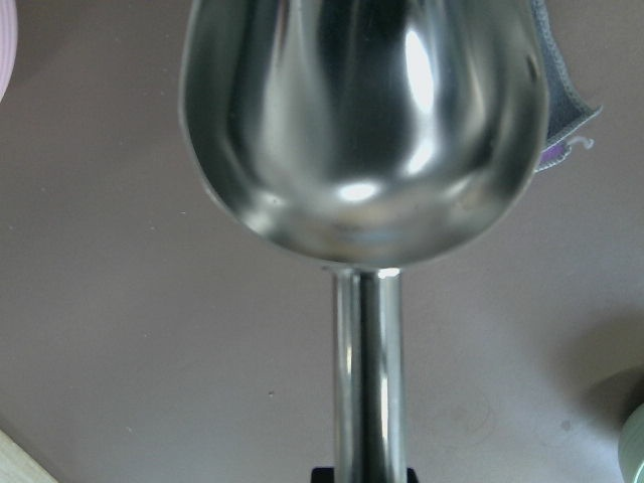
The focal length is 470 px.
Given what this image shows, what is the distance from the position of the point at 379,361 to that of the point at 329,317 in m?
0.26

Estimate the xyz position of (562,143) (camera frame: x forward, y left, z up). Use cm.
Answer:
(30.5, -15.7, 6.3)

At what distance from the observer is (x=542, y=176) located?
0.32 metres

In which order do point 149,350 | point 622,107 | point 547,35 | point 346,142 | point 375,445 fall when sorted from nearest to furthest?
point 375,445 → point 346,142 → point 547,35 → point 622,107 → point 149,350

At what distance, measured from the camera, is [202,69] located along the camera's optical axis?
0.494 ft

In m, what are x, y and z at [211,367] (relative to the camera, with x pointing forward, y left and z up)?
(0.373, 0.089, -0.102)

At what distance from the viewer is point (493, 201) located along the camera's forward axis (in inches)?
6.15

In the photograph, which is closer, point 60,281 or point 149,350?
point 60,281

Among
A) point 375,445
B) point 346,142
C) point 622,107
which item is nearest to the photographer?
point 375,445

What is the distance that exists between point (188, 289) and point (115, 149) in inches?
4.33

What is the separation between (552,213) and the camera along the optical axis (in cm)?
33.2

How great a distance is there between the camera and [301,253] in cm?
13.9

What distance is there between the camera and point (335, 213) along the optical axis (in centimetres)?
14.1

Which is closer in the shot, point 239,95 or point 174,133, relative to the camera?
point 239,95

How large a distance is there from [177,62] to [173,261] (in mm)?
134

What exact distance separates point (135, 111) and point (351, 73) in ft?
0.64

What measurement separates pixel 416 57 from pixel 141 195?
0.23 m

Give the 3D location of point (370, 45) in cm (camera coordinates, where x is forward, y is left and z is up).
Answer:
(14.4, -1.5, 6.0)

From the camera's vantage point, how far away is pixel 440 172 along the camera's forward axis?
14.5 cm

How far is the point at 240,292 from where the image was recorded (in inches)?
13.64

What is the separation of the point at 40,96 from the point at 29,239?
100mm

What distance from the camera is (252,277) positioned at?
0.34 meters

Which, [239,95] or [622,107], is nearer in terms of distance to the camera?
[239,95]
